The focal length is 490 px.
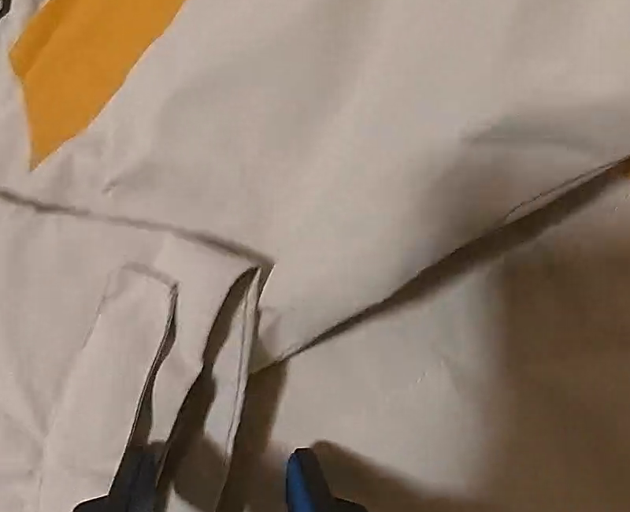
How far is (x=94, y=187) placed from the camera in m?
0.158

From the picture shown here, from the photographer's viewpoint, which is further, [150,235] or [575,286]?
[150,235]

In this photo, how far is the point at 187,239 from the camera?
5.64 inches

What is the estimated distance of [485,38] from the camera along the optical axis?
104 mm

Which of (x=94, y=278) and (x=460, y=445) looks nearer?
(x=460, y=445)

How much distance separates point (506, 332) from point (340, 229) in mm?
48

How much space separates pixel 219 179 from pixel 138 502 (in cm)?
9.3

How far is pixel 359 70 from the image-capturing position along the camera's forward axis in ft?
0.409

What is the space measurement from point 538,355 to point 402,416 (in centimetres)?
3.7

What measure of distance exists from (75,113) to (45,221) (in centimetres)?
4.4

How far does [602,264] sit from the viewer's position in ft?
0.345

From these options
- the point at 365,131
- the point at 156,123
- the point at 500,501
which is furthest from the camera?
the point at 156,123

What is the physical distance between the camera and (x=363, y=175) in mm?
119

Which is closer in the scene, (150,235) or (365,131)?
(365,131)

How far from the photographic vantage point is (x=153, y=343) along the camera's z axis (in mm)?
132

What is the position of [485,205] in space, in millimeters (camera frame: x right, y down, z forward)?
(40, -13, 109)

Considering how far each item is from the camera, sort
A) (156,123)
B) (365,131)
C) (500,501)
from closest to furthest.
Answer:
(500,501) → (365,131) → (156,123)

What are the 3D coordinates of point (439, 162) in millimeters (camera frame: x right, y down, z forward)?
(29, -22, 109)

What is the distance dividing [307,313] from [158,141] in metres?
0.072

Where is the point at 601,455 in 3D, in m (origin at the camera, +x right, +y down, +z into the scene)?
(0.071, 0.043, 0.094)

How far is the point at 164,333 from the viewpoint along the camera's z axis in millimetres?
131

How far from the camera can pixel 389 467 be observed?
11.3 cm

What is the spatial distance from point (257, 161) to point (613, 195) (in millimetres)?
98
